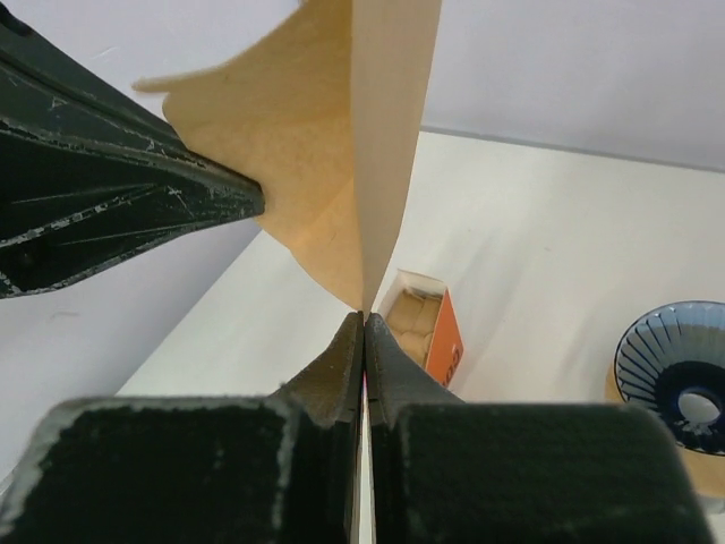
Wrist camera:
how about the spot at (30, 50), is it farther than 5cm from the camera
Yes

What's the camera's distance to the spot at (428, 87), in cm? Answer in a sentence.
The spot at (428, 87) is at a depth of 73.7cm.

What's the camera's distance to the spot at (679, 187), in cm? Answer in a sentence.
In camera coordinates, the spot at (679, 187) has a depth of 53.8cm.

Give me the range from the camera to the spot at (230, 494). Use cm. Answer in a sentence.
The z-distance from the camera to the spot at (230, 494) is 3.0cm.

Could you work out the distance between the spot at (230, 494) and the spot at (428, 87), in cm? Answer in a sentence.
distance from the spot at (230, 494) to the spot at (428, 87) is roughly 78.6cm

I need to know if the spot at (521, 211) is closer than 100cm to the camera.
Yes

